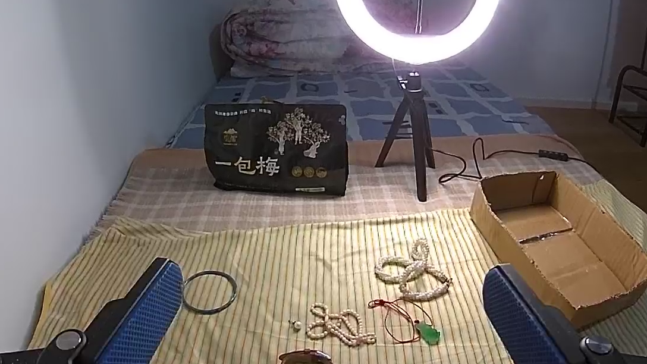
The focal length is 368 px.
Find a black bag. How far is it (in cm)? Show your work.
Position in the image: (276, 154)
Edge pixels: (203, 144), (349, 151)
Size in pixels = √((349 - 203)² + (151 - 144)²) = 146 px
Physical size ≈ 24.2 cm
Distance from the camera = focal length · physical size / size in pixels = 368 · 24.2 / 146 = 61.0 cm
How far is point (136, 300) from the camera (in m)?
0.082
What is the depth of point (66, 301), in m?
0.357
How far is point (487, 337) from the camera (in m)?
0.338
